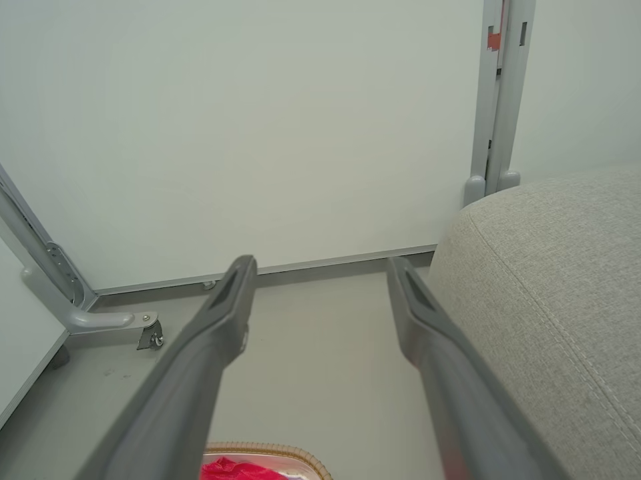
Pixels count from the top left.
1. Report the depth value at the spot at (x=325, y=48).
55.5cm
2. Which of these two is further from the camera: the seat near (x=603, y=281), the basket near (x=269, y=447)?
the basket
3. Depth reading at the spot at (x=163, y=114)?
60.3cm
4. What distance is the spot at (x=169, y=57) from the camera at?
55.0cm
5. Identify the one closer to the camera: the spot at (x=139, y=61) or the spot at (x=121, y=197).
the spot at (x=139, y=61)
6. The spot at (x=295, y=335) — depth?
72.3cm
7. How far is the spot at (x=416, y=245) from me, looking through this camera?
78.2cm
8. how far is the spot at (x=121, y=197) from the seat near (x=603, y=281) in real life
80.3cm
